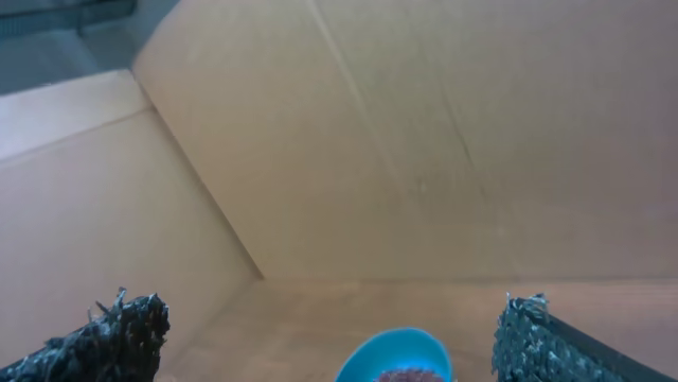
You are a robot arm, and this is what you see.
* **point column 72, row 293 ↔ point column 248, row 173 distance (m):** 0.540
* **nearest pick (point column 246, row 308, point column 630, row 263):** point column 630, row 263
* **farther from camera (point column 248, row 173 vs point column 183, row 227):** point column 183, row 227
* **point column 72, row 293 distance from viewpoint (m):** 0.862
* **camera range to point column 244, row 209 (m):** 0.960
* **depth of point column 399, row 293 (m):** 0.751
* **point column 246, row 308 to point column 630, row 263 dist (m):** 0.936
